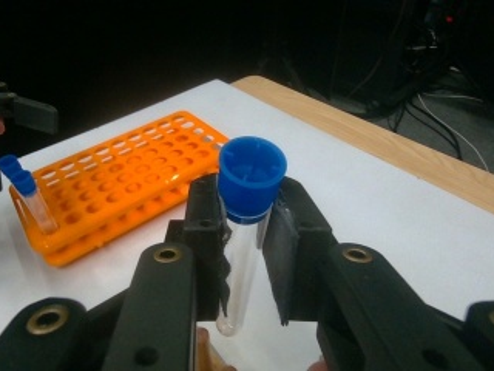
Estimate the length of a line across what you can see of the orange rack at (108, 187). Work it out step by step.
Real size ≈ 23.8 cm
Edges: (25, 230), (218, 133)
Size in the image = √((218 - 25)² + (230 - 133)²) = 216 px
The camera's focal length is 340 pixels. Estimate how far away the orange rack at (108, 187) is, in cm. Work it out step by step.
Distance from the camera = focal length · real size / size in the image = 340 · 23.8 / 216 = 37.5 cm
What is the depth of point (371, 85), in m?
1.520
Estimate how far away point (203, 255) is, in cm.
7.6
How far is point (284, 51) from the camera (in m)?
1.574
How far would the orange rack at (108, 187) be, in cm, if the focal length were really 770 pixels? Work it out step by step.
Distance from the camera = focal length · real size / size in the image = 770 · 23.8 / 216 = 84.8 cm
